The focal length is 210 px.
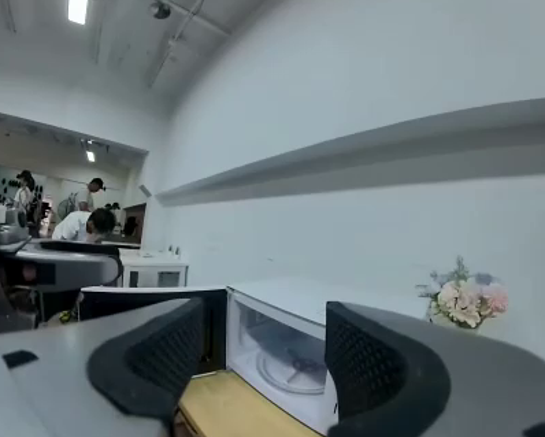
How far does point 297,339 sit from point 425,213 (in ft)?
1.922

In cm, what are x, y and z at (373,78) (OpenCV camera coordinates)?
(36.1, -48.8, 60.0)

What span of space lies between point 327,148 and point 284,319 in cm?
65.9

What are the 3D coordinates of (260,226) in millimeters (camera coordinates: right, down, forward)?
(-66, 47, 1175)

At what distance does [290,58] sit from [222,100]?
2.355ft

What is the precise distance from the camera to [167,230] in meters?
2.406

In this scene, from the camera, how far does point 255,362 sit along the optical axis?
0.490 meters

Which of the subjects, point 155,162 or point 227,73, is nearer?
point 227,73

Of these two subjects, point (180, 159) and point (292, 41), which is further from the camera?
point (180, 159)

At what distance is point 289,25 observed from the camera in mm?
975

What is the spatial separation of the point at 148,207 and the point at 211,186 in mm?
1566

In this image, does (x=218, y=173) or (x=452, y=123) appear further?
(x=218, y=173)

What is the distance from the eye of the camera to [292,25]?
961mm

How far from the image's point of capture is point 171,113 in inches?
105.64

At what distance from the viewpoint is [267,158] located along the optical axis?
3.171 ft

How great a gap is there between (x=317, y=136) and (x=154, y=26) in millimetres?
2496

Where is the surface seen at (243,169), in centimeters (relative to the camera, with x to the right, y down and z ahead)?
(-17.2, -28.8, 117.3)

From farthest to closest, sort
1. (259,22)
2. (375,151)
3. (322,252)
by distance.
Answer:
(259,22) > (322,252) > (375,151)

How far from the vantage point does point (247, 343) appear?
54.6cm

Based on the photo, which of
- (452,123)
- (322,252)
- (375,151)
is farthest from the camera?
(322,252)

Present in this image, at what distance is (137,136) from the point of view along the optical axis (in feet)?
8.109

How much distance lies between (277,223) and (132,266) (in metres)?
1.310

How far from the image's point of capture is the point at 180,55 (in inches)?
75.20
